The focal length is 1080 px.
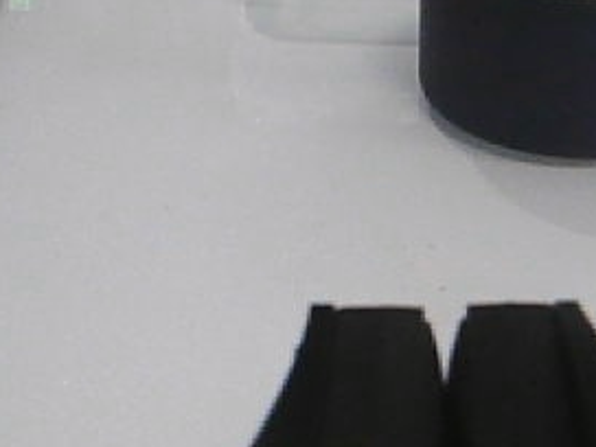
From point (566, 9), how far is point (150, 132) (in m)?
0.219

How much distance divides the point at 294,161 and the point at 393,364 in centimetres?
42.4

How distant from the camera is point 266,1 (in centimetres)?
70.4

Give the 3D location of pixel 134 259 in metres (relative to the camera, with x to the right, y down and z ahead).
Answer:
(-0.066, 0.014, 0.461)

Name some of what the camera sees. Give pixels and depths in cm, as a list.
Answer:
- dark pot (583, 27): 46.6 cm

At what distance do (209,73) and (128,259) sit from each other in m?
0.180

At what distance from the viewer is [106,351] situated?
0.413 meters

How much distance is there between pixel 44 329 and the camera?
0.425m

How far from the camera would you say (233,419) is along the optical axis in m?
0.380

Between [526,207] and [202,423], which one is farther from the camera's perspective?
[526,207]

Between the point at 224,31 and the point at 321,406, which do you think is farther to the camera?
the point at 224,31

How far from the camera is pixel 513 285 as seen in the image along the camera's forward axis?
43.3 cm

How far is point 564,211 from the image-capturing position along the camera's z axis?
0.478 m

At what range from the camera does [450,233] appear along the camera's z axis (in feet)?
1.531

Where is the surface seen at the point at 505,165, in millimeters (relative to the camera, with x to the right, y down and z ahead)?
(100, -27, 515)

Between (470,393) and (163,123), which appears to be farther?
(163,123)

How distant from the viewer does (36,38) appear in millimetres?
658
